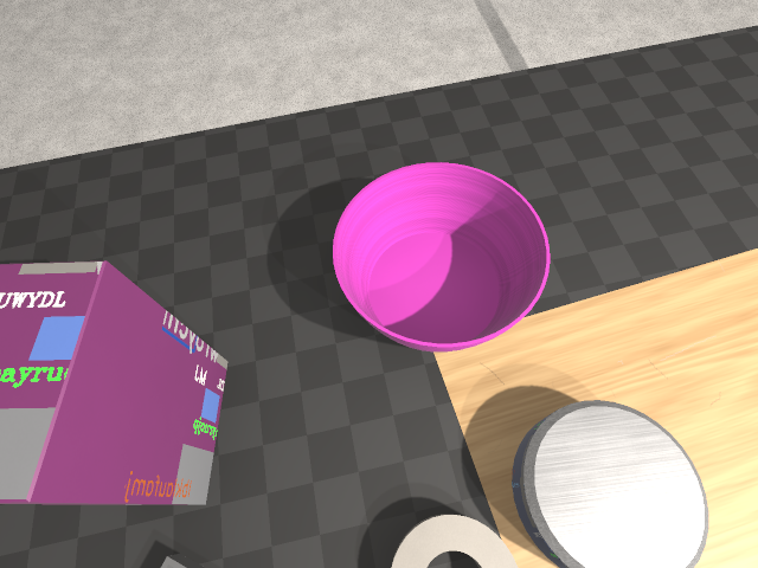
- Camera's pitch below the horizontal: 63 degrees
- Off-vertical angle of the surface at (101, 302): 0 degrees
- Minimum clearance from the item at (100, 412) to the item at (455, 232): 8 cm
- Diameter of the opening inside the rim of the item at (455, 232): 12 cm
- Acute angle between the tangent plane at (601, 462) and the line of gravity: 90 degrees
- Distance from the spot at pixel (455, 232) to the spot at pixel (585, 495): 17 cm
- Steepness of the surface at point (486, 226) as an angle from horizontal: 72 degrees
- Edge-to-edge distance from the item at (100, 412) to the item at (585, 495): 17 cm
